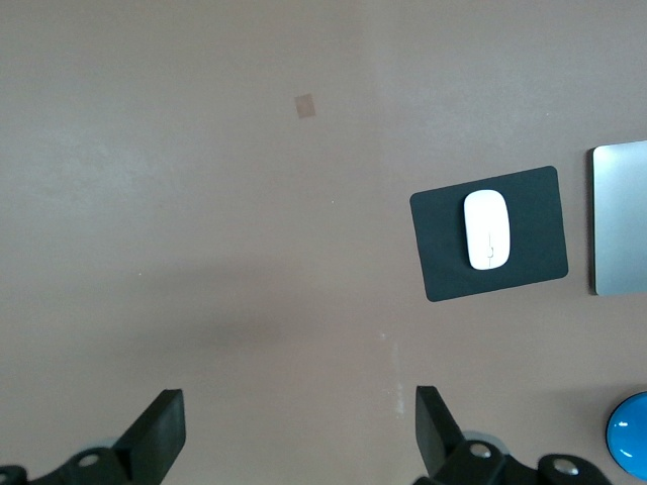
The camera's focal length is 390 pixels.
Estimate the real-world distance between the spot at 205,62 and the spot at 271,157. Answer in centimetres.
Answer: 15.5 cm.
What's the range from the camera to the spot at 495,149, in centimetres?
Answer: 53.7 cm.
How far away does the spot at 205,62 sit from the point where this was shot, in centimetres?
Answer: 53.2 cm.
What's the depth of the spot at 149,232 in this frame, in centimetres?
Answer: 57.6 cm.
What's the straight distance from the spot at 521,53 over to the spot at 296,430, in centimetres?
Answer: 63.8 cm.
How far away from the viewer does the spot at 521,53 sit, in centimetres?
Answer: 51.5 cm.
Find the depth of the spot at 296,430. Answer in centimetres.
Answer: 62.1 cm.
